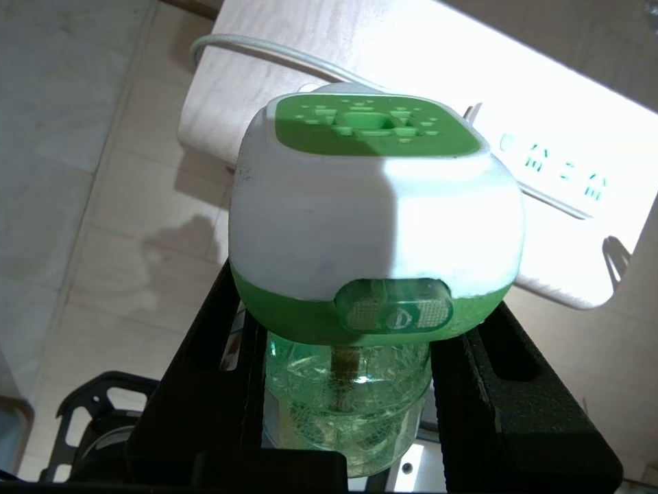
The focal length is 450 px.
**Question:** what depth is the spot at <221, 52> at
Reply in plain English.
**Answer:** The camera is 15.6 in from the spot at <221, 52>.

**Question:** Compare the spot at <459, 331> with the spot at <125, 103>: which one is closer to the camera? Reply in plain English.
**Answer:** The closer one is the spot at <459, 331>.

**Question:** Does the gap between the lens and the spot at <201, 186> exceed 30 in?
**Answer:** yes

